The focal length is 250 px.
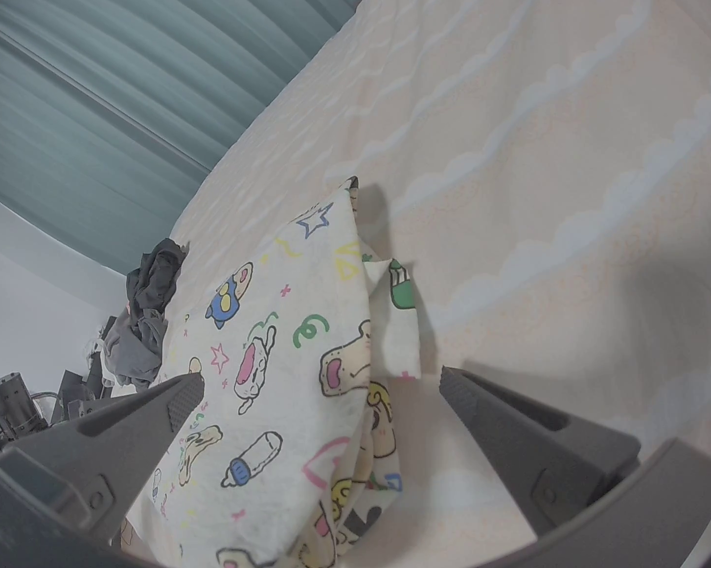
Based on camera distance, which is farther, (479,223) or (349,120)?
(349,120)

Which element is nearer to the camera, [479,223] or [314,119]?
[479,223]

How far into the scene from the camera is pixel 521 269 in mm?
102

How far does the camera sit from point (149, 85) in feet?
2.789

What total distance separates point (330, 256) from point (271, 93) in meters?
1.500

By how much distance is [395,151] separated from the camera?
185 mm

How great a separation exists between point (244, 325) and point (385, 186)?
138 millimetres

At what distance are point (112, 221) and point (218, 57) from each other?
156.5cm

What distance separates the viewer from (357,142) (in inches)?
8.80

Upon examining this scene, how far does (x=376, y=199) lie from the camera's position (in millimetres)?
181

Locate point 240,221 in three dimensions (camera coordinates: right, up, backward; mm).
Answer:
(-187, 100, -378)

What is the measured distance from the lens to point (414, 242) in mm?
145

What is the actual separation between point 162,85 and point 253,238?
1501 mm

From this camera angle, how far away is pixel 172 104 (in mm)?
990

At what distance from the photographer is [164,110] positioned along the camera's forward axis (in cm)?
99.5

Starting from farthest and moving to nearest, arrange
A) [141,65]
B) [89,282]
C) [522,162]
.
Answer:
[89,282], [141,65], [522,162]

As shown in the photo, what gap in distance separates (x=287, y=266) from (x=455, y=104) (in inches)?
6.52

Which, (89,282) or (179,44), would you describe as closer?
(179,44)

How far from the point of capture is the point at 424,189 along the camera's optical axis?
15.3 centimetres

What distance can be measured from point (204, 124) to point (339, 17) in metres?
0.995

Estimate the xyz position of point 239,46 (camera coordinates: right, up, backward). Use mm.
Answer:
(-563, 1219, -867)

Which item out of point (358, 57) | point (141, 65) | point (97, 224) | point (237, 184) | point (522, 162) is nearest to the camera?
point (522, 162)

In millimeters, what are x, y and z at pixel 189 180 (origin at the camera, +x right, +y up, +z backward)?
(-1113, 683, -1385)
